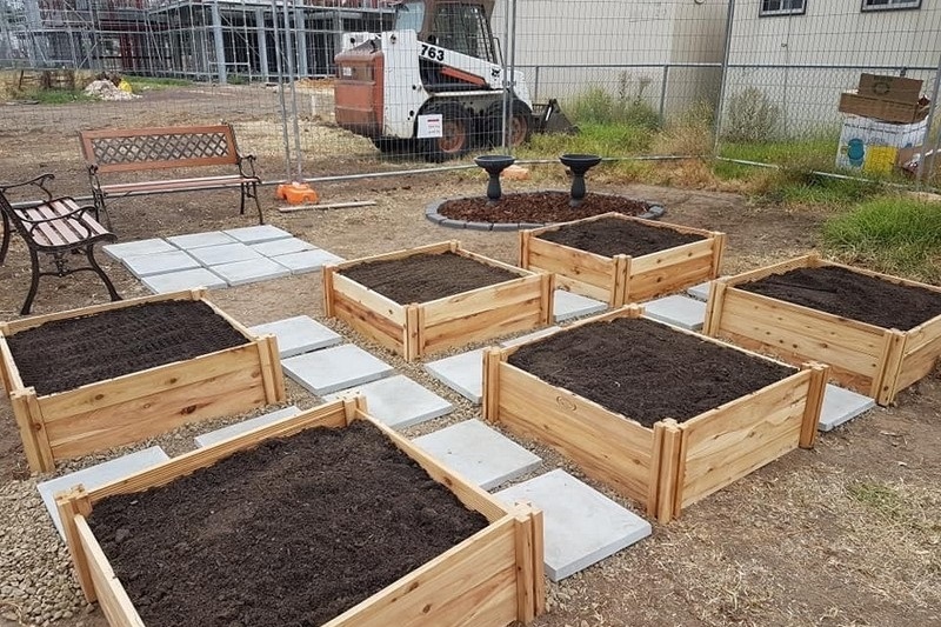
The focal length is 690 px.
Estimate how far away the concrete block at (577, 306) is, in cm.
497.3
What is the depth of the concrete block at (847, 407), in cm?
361.1
